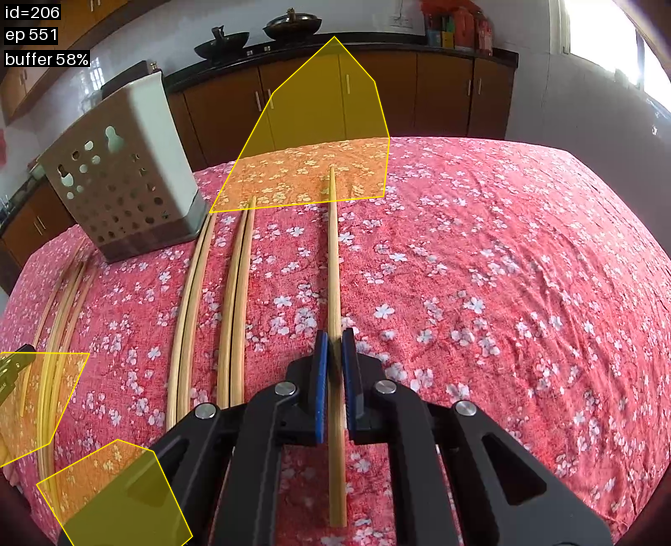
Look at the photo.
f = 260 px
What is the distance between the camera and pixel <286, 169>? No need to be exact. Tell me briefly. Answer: Roughly 26 cm.
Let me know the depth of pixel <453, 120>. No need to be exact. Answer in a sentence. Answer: Its depth is about 123 cm.
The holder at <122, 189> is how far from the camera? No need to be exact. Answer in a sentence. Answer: I'd estimate 14 cm.
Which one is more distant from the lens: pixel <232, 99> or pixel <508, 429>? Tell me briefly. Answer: Looks like pixel <232, 99>.
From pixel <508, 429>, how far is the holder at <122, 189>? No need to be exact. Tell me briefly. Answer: Best guess: 30 cm.
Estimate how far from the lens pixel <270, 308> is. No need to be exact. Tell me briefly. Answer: 15 cm, roughly.
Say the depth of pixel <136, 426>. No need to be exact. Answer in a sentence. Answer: The depth is 10 cm.
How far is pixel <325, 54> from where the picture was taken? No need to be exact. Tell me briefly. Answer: Close to 88 cm.
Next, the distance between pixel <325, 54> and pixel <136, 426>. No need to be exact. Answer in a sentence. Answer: That's roughly 135 cm.
